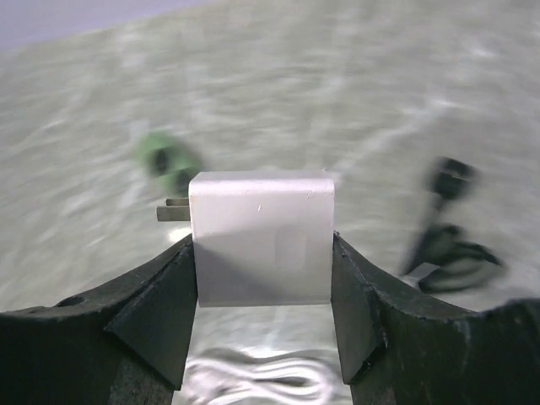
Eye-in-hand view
Query: Quick one: depth of the white plug block at pixel x=263, y=224? Measure in centimeters. Tell me briefly.
Result: The white plug block at pixel x=263, y=224 lies at roughly 12.7 centimetres from the camera.
Query: From this photo, how wide is the white plug block at pixel x=263, y=224? Measure in centimeters. Tell me briefly.
Result: The real width of the white plug block at pixel x=263, y=224 is roughly 5.4 centimetres.
